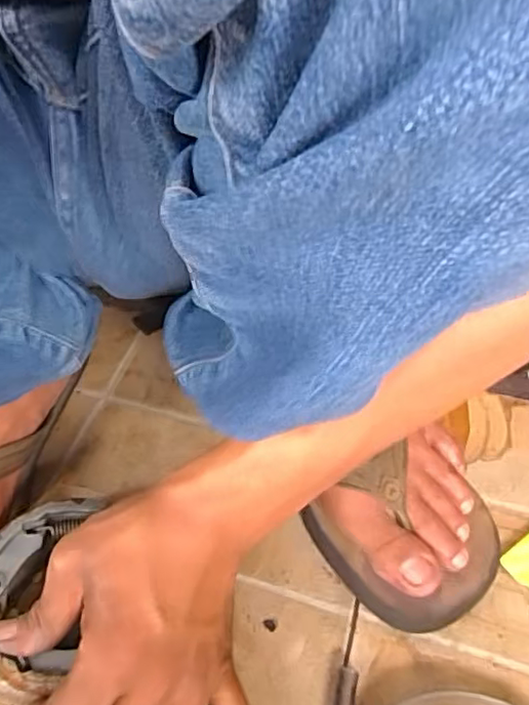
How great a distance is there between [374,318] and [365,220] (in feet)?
0.088

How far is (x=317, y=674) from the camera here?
0.325 meters

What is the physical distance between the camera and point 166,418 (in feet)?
1.426

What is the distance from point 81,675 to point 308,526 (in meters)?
0.168

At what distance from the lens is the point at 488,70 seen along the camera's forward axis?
6.9cm

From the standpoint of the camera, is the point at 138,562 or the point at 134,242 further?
the point at 134,242

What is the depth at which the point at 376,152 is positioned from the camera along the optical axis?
3.31 inches

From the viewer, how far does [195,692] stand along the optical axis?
0.922ft

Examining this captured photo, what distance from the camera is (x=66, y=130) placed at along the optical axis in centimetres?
29.7

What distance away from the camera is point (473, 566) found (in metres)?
0.360

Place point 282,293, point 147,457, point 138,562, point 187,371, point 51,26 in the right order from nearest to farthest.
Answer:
point 282,293, point 51,26, point 138,562, point 187,371, point 147,457

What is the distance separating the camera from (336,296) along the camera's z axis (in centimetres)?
13.6

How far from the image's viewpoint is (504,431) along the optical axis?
458mm

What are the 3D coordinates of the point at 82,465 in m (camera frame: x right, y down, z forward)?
(-0.124, 0.076, 0.401)

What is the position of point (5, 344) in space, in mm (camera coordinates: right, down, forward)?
(-134, -4, 304)

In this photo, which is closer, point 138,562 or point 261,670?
point 138,562

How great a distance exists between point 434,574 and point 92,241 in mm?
256

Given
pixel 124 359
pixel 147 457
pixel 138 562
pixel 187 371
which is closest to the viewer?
pixel 138 562

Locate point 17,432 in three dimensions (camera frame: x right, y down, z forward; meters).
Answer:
(-0.152, 0.049, 0.360)

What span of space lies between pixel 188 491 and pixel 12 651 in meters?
0.117

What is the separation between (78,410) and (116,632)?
20.8cm

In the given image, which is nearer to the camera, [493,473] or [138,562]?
[138,562]
